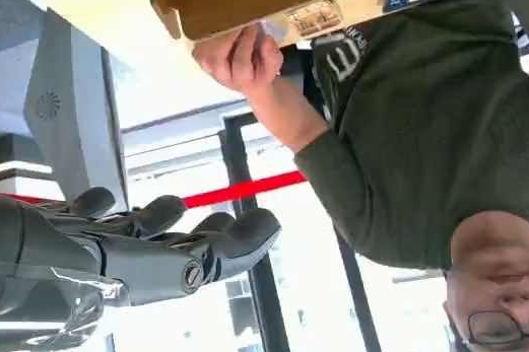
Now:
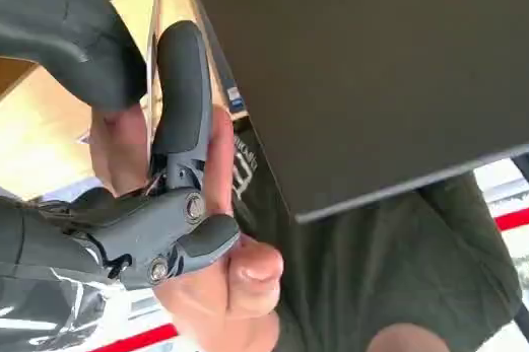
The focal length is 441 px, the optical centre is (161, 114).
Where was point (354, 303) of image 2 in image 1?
[453, 189]
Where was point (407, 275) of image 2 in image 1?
[510, 168]
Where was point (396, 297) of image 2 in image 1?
[495, 186]
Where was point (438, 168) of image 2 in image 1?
out of view
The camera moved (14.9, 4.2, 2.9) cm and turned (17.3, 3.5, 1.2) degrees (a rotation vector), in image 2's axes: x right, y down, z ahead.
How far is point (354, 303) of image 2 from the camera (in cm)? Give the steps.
In image 1: (453, 189)
Lens distortion: small
Without the rotation = (453, 189) rotated by (-17.3, -3.5, -1.2) degrees = (445, 325)
Shift in x = 445 − 354 = 91 px
Pixels from centre = 445 − 161 = 284 px
Depth = (focal length × move right − pixels from centre × move ahead) / shift = (441 × 14.9 − 284 × 2.9) / 91 = (6570.9 − 823.6) / 91 = 5747.3 / 91 = 63.2 cm
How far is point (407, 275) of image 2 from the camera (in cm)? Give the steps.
In image 1: (510, 168)
Lens distortion: too large to triangulate
Estimated depth ≈ 60.6 cm
